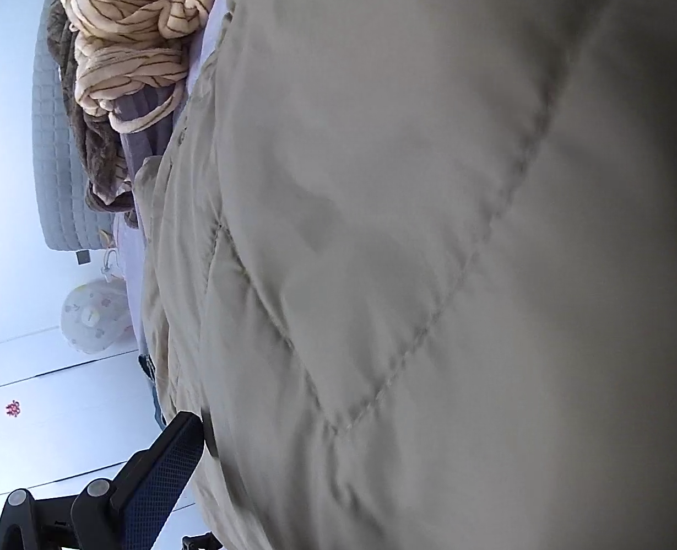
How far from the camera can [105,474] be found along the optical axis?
4.565ft

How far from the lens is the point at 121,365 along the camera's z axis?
1.934 m

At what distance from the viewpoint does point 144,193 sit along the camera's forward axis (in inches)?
8.28

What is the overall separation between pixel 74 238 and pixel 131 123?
5.085ft

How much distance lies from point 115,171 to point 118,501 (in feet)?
1.615

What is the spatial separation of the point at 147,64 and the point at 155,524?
1.459 feet

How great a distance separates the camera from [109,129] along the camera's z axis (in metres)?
0.368

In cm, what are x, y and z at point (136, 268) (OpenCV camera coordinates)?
(-59.4, -3.7, 87.5)

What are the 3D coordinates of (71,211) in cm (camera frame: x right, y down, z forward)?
(-131.8, -36.8, 128.5)

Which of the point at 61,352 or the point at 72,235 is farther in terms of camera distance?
the point at 61,352

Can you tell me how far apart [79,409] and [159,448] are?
7.663ft

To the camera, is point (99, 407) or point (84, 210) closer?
point (84, 210)

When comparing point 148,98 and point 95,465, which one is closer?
point 148,98

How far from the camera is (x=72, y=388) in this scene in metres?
1.653

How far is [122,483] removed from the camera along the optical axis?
0.064 m

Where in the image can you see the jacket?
(465, 284)

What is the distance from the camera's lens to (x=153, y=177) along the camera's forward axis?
0.215 metres

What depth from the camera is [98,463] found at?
1.420 meters
